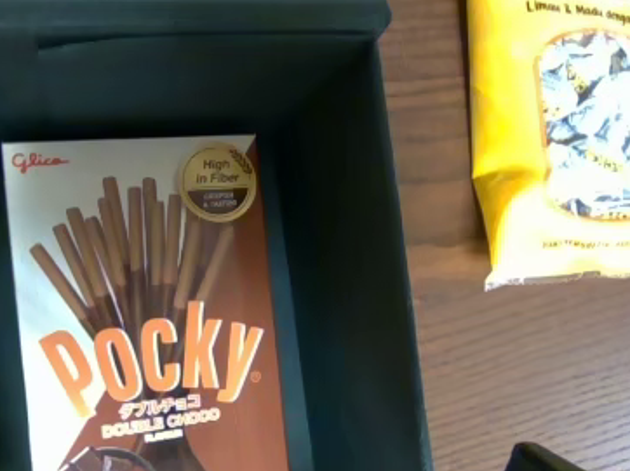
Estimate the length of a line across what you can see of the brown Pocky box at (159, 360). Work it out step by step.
Actual span ≈ 7.5 cm
Edges: (24, 373), (275, 350)
Apparent span = √((275 - 24)² + (373 - 350)²) = 252 px
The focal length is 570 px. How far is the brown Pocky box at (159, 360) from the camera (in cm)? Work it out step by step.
Distance from the camera = focal length × actual span / apparent span = 570 × 7.5 / 252 = 17.0 cm
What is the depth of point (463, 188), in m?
0.23
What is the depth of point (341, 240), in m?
0.16
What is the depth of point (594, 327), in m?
0.24
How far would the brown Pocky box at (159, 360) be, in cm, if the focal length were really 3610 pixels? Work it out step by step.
Distance from the camera = focal length × actual span / apparent span = 3610 × 7.5 / 252 = 107.4 cm
